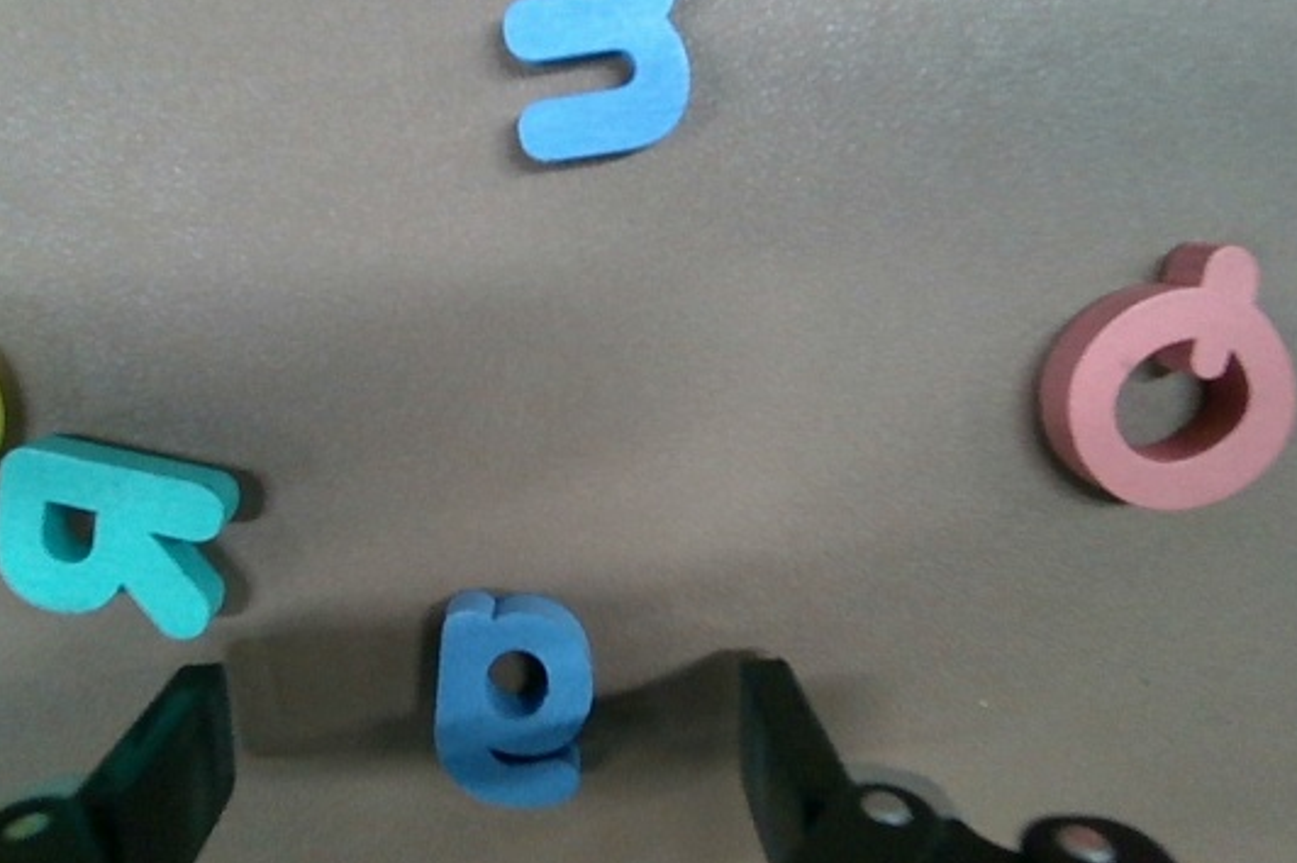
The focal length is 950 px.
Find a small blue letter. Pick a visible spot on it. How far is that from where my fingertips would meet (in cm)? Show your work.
Where the fingertips would meet: at (486, 681), depth ≈ 16.4 cm
Small blue letter: at (503, 742), depth ≈ 14.7 cm
Ahead = object depth - fingertip depth = 14.7 - 16.4 = -1.7 cm
Right of the fingertips ≈ 0.4 cm
Down from the fingertips ≈ 0.4 cm
Distance = √(ahead² + right² + down²) = √((-1.7)² + 0.4² + 0.4²) = 1.8 cm
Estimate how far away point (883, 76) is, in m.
0.136
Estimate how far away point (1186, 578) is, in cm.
14.9
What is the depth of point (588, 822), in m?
0.159
